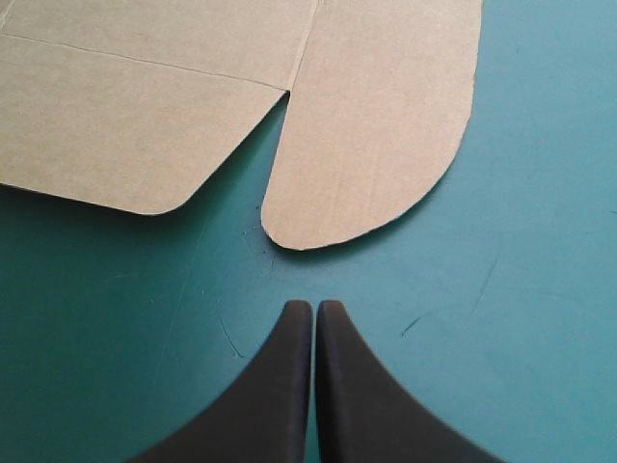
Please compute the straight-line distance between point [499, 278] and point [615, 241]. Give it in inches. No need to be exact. 2 inches.
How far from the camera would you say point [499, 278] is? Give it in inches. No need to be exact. 9 inches.
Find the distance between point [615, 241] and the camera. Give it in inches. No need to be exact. 9 inches.
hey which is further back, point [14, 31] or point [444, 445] Point [14, 31].
